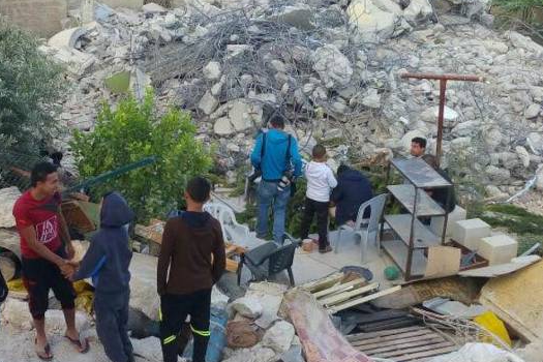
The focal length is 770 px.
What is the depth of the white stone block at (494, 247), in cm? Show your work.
Edge pixels: (476, 249), (518, 249)
Actual size: about 39.5 cm
Apparent size = 518 - 476 = 42 px
Depth = focal length * actual size / apparent size = 770 * 39.5 / 42 = 724.2 cm
